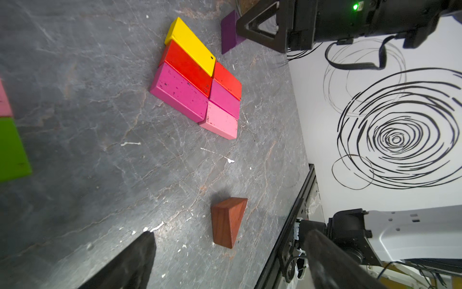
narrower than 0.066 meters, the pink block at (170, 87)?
Yep.
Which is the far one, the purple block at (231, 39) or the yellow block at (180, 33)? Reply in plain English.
It's the purple block.
